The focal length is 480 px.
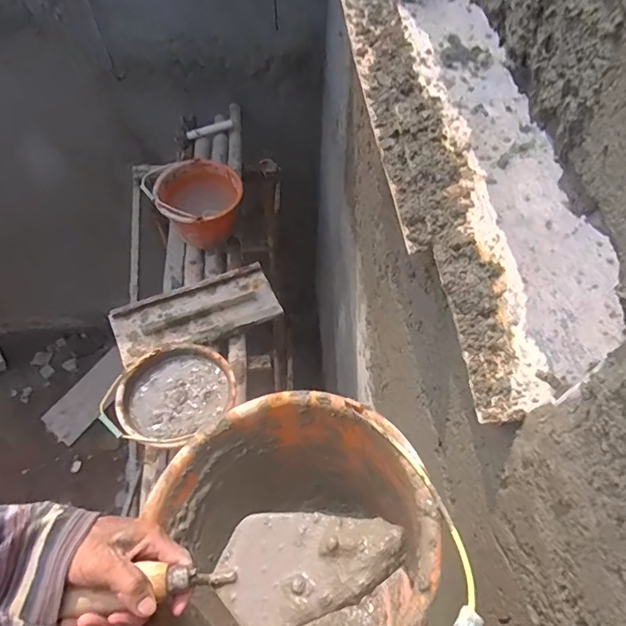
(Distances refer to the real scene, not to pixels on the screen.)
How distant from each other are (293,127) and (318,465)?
2017 millimetres

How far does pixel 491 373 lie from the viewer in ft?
1.63

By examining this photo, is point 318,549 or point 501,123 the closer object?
point 318,549

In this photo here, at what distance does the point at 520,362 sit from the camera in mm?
505

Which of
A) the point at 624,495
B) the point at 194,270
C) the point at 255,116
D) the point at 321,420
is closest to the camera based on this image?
the point at 624,495

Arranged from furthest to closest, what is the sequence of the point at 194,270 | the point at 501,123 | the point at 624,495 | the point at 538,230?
the point at 194,270 → the point at 501,123 → the point at 538,230 → the point at 624,495

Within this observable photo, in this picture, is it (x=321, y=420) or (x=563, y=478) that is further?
(x=321, y=420)

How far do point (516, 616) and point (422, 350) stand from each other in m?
0.38

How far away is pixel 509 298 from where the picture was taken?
0.54 m

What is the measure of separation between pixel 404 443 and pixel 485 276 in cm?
22.1

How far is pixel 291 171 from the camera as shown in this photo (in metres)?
2.49

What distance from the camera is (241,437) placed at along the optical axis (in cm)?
54.7

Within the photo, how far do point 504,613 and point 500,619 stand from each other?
0.060 feet

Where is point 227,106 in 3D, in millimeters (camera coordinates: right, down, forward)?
(-388, -933, 2178)

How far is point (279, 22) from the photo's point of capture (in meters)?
1.93

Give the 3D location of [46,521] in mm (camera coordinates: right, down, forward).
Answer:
(-211, 166, 382)

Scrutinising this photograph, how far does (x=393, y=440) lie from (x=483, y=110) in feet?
1.62

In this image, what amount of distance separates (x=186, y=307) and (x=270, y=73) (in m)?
1.18

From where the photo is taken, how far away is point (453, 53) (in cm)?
80.3

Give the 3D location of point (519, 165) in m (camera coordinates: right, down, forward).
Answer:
(0.271, -0.193, 0.632)

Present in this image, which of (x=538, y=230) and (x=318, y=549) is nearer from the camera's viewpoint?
(x=318, y=549)

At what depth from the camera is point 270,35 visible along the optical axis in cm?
197.6

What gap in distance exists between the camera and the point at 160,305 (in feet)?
5.02
